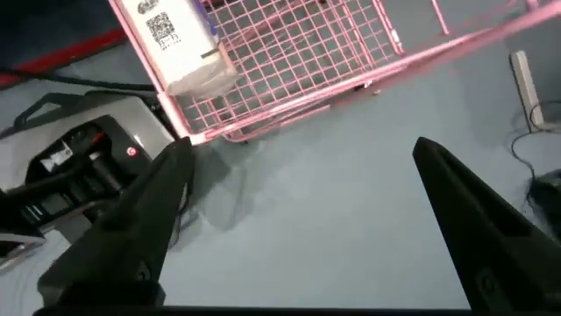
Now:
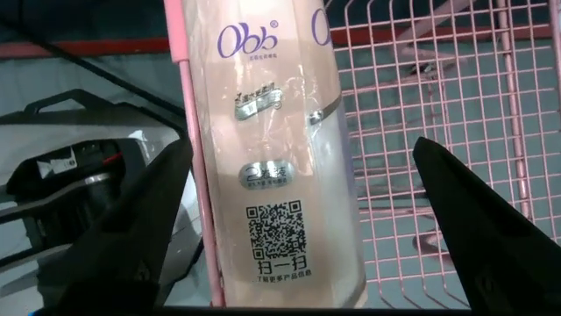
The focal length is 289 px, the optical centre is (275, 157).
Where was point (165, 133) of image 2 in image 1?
[130, 102]
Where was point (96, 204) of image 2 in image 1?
[99, 174]
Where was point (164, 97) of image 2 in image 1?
[120, 82]
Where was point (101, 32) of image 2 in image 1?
[49, 48]
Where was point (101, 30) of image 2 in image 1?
[48, 46]
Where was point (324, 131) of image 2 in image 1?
out of view
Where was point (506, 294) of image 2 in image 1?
on the gripper
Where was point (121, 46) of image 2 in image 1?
[70, 53]
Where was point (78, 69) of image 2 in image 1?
[42, 84]
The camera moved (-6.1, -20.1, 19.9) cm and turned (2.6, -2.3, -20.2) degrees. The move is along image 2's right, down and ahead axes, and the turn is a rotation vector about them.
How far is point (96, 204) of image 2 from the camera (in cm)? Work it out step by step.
Same point in image 1: (99, 174)
Lens distortion: small
With the camera's turn undone = (99, 174) rotated by (-2.6, 2.3, 20.2) degrees = (117, 128)
Disparity in y = 128 - 204 = -76 px
Pixels from centre = 128 - 157 = -29 px
Depth = (focal length × move down - pixels from centre × move ahead) / disparity = (289 × (-20.1) - (-29) × 19.9) / (-76) = (-5808.9 - (-577.1)) / (-76) = -5231.8 / (-76) = 68.8 cm
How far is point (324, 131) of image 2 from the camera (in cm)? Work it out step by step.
Same point in image 1: out of view, so can't triangulate
Depth ≈ 14.4 cm
